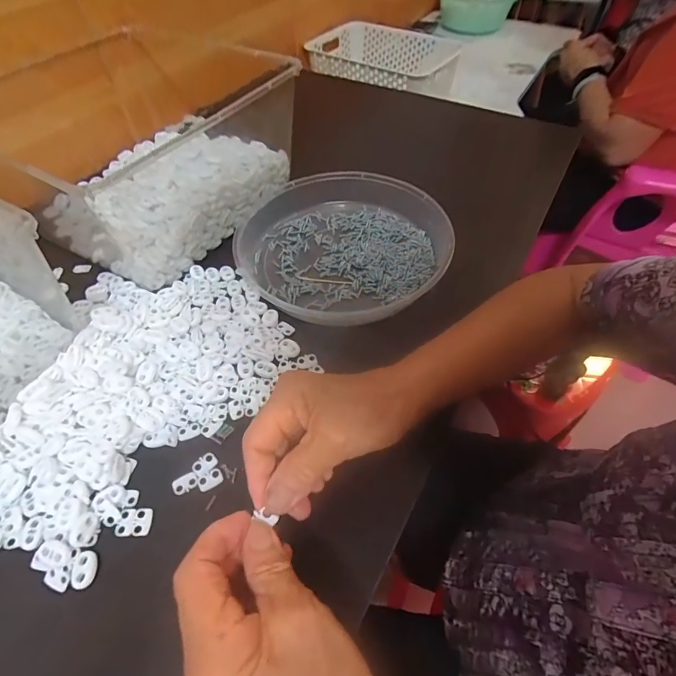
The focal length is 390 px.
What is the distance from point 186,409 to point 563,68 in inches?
49.79

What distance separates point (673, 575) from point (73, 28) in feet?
2.559

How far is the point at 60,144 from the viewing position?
0.532 meters

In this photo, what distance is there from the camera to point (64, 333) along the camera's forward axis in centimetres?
38.3

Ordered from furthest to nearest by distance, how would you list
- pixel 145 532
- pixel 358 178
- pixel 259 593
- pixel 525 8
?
pixel 525 8
pixel 358 178
pixel 145 532
pixel 259 593

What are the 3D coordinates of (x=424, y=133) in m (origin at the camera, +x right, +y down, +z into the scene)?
(0.184, -0.433, 0.826)

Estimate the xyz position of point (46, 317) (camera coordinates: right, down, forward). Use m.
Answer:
(-0.293, -0.021, 0.392)

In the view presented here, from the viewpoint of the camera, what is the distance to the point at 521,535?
0.327 meters

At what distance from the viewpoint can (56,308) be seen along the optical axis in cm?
40.4

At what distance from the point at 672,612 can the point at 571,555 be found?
0.090 meters

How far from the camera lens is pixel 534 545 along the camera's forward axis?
309 mm

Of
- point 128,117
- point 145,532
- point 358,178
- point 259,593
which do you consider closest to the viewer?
point 259,593

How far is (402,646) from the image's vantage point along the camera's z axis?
417mm

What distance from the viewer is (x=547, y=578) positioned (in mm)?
277

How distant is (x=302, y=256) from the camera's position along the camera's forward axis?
456 millimetres

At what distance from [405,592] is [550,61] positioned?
4.377 ft

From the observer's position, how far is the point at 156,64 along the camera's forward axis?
23.98 inches

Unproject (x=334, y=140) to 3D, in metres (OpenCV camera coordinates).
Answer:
(-0.009, -0.498, 0.980)

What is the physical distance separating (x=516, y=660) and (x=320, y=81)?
3.179 feet

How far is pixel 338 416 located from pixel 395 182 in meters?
0.362

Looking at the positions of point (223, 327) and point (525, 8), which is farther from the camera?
point (525, 8)

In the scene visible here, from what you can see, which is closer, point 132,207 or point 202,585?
point 202,585

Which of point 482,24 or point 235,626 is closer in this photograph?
point 235,626
